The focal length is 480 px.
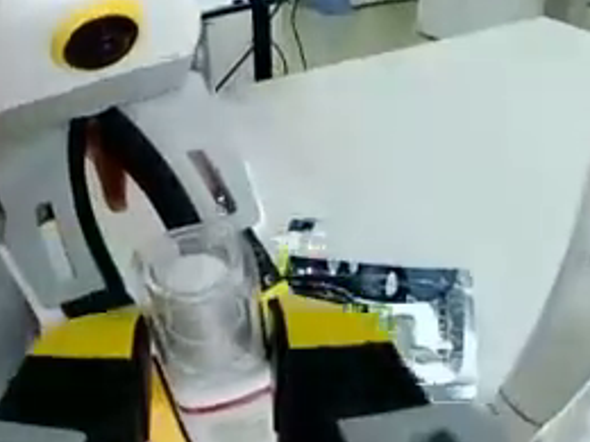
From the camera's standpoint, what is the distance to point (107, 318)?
0.350 feet

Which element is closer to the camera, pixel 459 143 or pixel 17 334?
pixel 17 334

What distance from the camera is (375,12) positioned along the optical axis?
3.42m

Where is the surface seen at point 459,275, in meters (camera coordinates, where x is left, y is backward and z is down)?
(-0.133, -0.373, 0.050)

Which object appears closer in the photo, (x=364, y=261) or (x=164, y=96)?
(x=164, y=96)

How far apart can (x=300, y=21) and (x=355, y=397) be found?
3.48m

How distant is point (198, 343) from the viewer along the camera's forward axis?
10.6 centimetres

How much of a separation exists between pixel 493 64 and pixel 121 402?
0.81m

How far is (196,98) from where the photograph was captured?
16.5 cm

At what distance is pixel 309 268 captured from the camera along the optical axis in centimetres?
38.5

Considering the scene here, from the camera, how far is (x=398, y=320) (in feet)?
1.11

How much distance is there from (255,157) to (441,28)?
8.898ft

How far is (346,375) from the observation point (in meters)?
0.09

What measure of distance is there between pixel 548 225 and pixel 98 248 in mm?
407

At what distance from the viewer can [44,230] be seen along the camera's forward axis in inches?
5.36

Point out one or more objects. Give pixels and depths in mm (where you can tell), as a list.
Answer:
- clear jar (205, 345)
- packet (386, 311): 346 mm

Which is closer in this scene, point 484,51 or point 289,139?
point 289,139

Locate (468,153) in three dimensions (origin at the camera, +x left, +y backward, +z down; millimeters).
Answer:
(-201, -522, -68)
